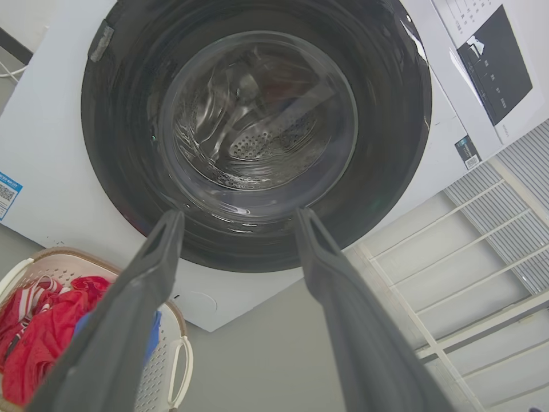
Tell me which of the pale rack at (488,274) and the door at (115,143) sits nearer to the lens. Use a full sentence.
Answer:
In the depth comparison of the pale rack at (488,274) and the door at (115,143), the closer one is the door.
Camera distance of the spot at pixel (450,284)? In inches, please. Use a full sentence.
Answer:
Measured from the camera, the spot at pixel (450,284) is 67.3 inches away.
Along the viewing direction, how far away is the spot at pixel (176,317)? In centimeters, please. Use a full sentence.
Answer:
From the viewpoint of this photo, the spot at pixel (176,317) is 53.3 centimeters away.
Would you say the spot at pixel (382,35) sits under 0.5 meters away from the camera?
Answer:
yes
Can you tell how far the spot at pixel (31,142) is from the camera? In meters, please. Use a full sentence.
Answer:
The z-distance from the camera to the spot at pixel (31,142) is 0.397 meters.
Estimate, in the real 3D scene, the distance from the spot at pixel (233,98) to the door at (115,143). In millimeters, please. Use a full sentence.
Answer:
From the spot at pixel (233,98) to the door at (115,143) it is 186 millimeters.
